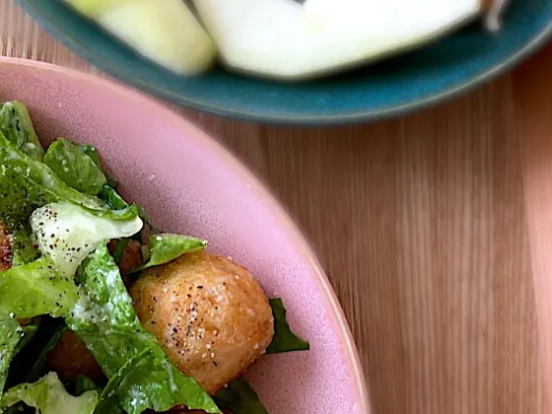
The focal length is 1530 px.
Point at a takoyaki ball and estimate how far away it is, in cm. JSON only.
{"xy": [206, 316], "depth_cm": 35.1}
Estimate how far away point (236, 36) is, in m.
0.391
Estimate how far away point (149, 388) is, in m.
0.351
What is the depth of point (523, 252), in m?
0.403
